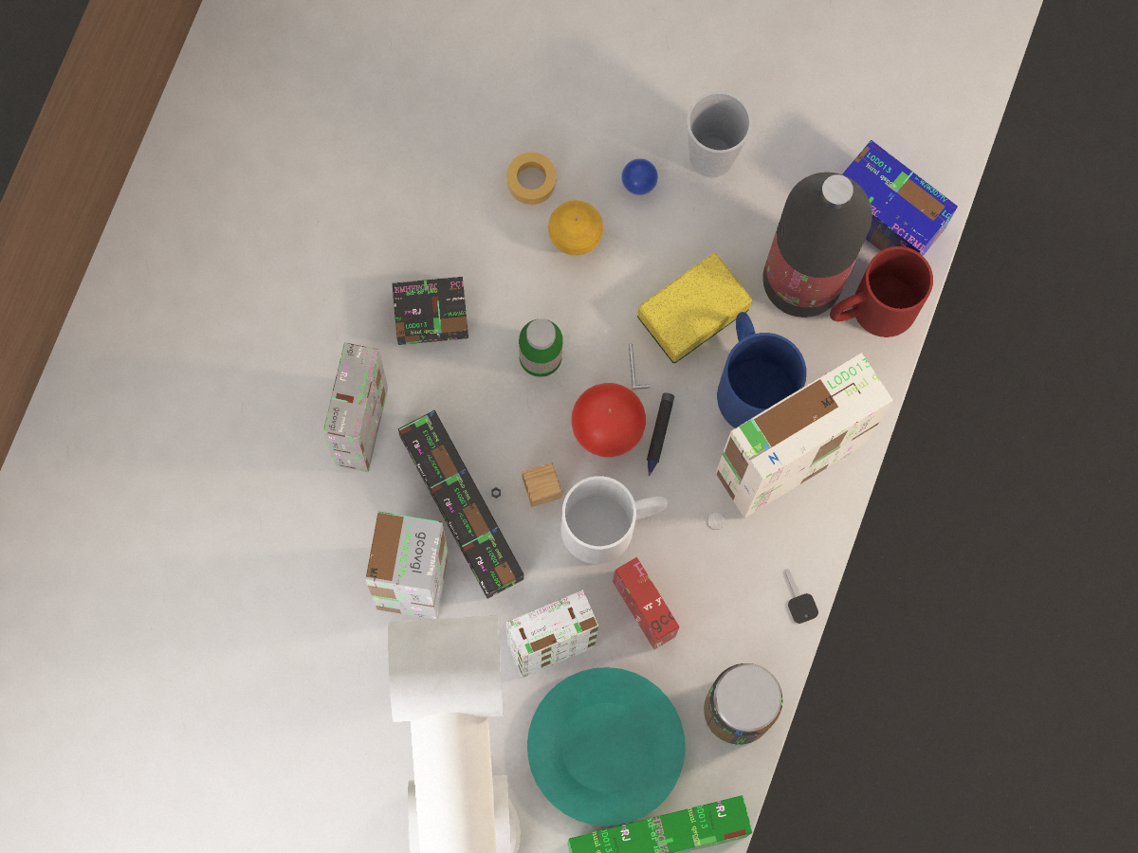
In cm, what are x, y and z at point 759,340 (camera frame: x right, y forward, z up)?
(19.9, 260.6, 9.0)

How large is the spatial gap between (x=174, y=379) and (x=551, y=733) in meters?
0.56

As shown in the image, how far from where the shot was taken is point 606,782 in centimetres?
258.6

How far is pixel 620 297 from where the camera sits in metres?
2.71

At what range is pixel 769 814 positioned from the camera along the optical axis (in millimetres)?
3520

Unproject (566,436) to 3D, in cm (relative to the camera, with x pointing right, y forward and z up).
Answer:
(-0.3, 267.1, -1.1)

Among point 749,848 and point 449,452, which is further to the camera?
point 749,848

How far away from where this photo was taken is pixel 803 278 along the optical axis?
8.413 ft

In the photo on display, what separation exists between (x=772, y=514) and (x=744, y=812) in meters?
0.34

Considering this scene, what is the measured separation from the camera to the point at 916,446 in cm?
364.0

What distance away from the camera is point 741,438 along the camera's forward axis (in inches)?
96.82

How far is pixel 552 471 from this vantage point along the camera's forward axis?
2628 millimetres

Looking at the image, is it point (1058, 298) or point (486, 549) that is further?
point (1058, 298)

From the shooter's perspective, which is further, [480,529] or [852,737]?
[852,737]

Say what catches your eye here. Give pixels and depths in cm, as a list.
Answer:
- mug (889, 293): 270.7 cm
- cup (717, 132): 272.9 cm

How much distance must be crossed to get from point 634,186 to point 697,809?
0.68 metres

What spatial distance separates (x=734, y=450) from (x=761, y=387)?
0.20 m

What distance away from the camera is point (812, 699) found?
355.7cm
